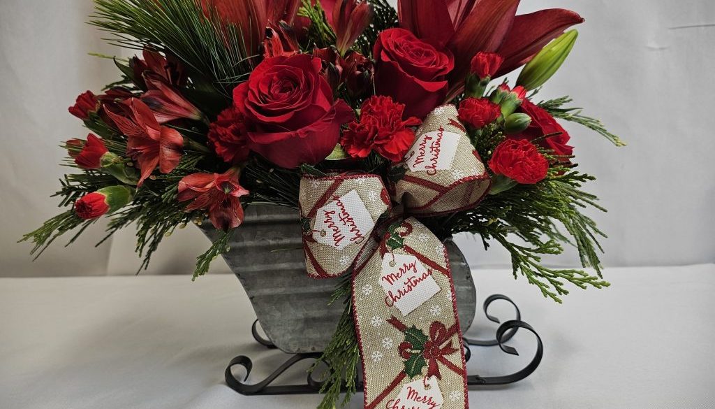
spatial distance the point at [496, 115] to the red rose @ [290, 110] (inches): 5.5
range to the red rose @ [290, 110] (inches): 16.8
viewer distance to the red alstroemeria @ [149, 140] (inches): 17.5
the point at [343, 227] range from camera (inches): 18.3
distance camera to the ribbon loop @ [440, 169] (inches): 18.0
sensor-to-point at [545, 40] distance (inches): 19.6
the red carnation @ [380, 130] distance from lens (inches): 17.6
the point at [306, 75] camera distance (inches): 17.2
